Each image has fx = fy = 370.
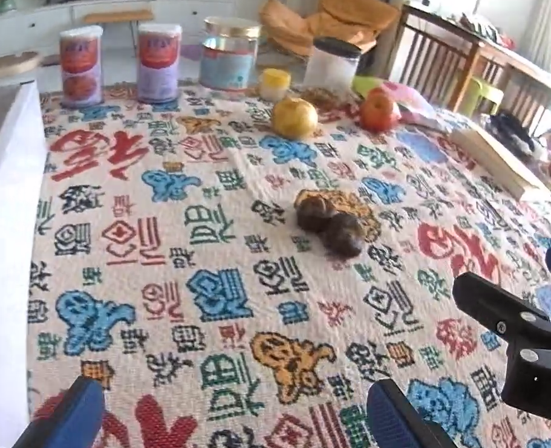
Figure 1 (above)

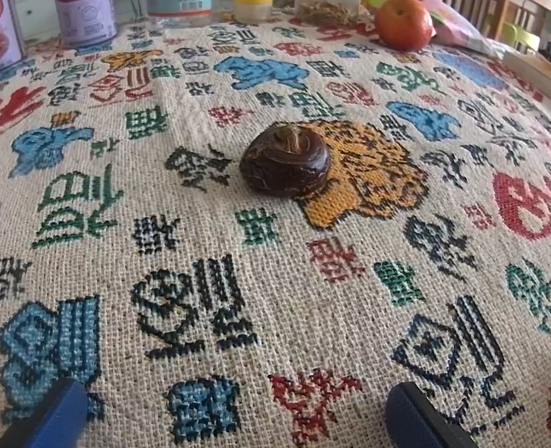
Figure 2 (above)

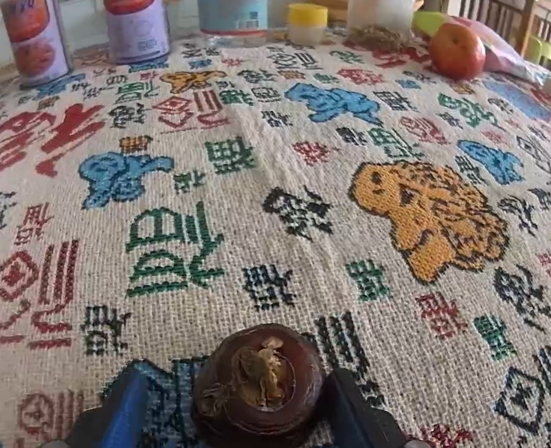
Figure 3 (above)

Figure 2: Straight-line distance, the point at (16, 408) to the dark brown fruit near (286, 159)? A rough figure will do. ~14 cm
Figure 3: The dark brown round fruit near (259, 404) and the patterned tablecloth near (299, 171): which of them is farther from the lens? the patterned tablecloth
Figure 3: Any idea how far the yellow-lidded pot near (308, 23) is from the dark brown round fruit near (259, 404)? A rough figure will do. ~41 cm
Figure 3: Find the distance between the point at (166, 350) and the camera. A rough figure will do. ~13 cm
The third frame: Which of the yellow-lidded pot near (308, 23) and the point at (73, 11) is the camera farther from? the point at (73, 11)
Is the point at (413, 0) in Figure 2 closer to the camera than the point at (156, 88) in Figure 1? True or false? true
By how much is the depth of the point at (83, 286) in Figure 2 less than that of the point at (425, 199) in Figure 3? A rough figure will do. 7 cm
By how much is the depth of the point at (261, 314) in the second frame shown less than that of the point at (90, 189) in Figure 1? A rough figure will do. 22 cm
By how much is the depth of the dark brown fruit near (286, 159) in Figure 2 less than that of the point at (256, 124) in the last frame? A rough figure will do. 8 cm
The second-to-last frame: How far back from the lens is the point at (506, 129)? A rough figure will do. ~27 cm
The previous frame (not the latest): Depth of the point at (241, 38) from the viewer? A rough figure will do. ~35 cm
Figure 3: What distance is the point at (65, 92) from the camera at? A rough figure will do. ~31 cm
